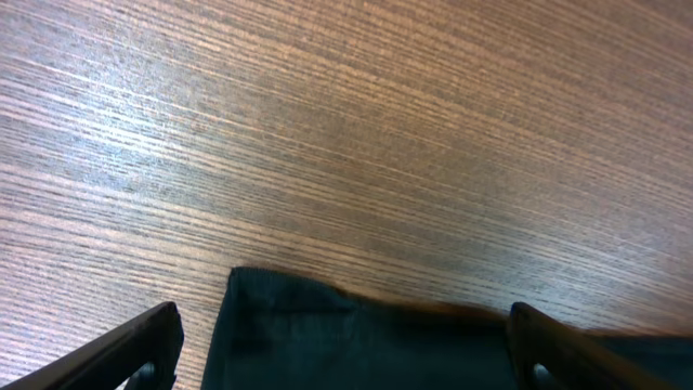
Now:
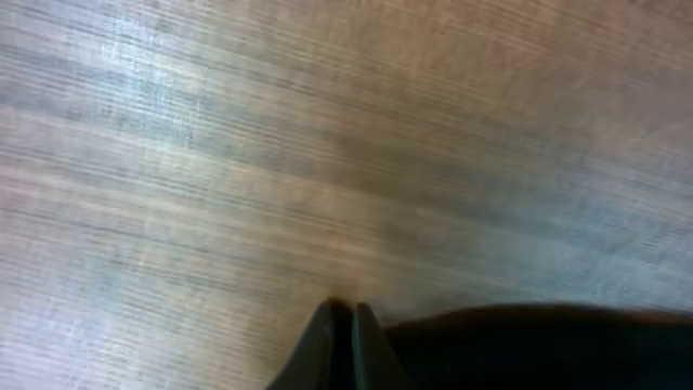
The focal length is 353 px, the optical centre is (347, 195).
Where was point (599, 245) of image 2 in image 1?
[500, 276]
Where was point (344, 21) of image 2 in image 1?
[319, 128]
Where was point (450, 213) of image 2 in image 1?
[394, 256]
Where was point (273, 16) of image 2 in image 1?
[272, 125]
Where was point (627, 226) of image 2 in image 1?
[518, 263]
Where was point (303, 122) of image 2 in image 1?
[291, 195]
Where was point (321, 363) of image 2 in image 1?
on the gripper
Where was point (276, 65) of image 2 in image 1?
[273, 157]
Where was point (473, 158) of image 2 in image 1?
[409, 217]
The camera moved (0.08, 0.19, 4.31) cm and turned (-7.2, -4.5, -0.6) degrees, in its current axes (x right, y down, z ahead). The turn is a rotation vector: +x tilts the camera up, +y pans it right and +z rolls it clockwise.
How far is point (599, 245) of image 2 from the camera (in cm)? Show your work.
Same point in image 1: (500, 276)
Lens distortion: small
Without the rotation = (500, 276) rotated by (7.2, 4.5, 0.6) degrees = (530, 234)
Disparity in x = 530 - 599 = -69 px
Pixels from centre = 530 - 347 = 183 px
Depth = (focal length × move right - pixels from centre × move ahead) / disparity = (353 × 0.08 - 183 × 4.31) / (-69) = (28.24 - 788.73) / (-69) = -760.49 / (-69) = 11.0 cm
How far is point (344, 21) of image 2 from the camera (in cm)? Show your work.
Same point in image 1: (319, 128)
Lens distortion: small
Without the rotation = (319, 128) rotated by (7.2, 4.5, 0.6) degrees = (347, 81)
Disparity in y = 81 - 21 = 60 px
Pixels from centre = 81 - 195 = -114 px
Depth = (focal length × move down - pixels from centre × move ahead) / disparity = (353 × 0.19 - (-114) × 4.31) / 60 = (67.07 - (-491.34)) / 60 = 558.41 / 60 = 9.3 cm
